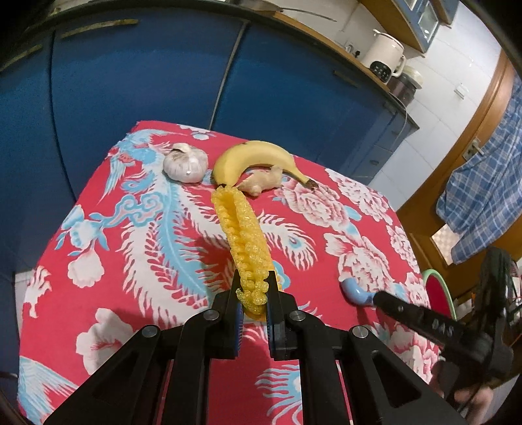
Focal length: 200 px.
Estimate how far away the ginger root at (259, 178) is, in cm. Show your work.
Physical span ≈ 2.7 cm
Opposite edges: (256, 170), (264, 190)
Span in pixels = √((264 − 256)² + (190 − 170)²) = 22 px
Depth = focal length × physical span ÷ span in pixels = 200 × 2.7 ÷ 22 = 24.5 cm
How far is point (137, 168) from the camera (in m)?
0.216
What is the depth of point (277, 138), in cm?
58.2
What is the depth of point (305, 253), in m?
0.225
